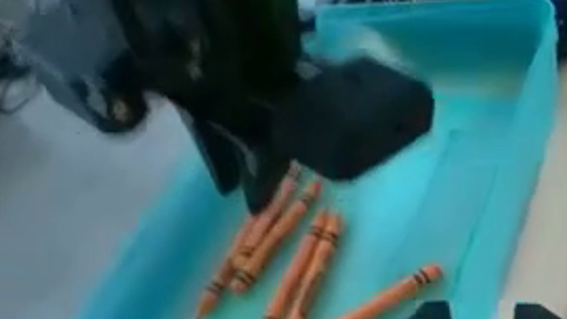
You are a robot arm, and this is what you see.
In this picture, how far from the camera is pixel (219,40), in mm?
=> 260
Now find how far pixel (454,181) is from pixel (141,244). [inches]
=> 7
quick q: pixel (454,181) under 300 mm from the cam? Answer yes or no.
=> no
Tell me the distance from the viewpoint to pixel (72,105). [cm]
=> 26
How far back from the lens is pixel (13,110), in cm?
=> 269
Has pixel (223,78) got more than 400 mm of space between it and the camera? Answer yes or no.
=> no
